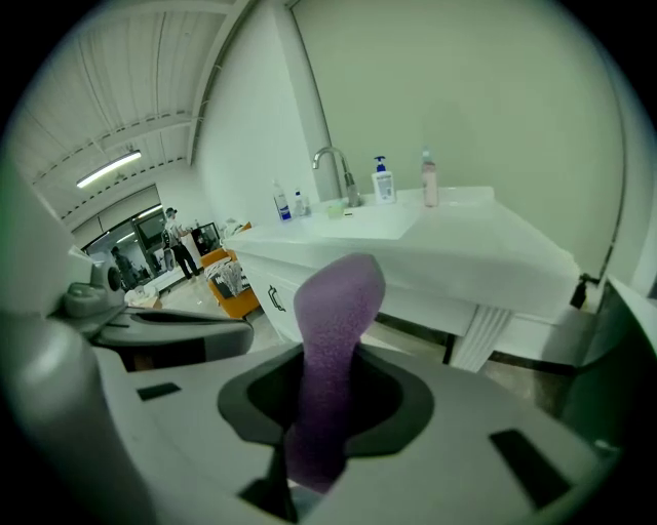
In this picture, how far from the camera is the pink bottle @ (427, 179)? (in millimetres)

Roughly 389 mm

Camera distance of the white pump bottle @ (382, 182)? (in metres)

Roughly 0.471 m

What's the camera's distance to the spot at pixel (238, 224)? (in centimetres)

Roughly 175.8 cm

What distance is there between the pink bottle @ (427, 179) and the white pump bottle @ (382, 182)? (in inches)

Roughly 5.7 in

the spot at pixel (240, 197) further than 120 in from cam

No

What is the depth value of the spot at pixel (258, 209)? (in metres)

Roughly 1.314 m

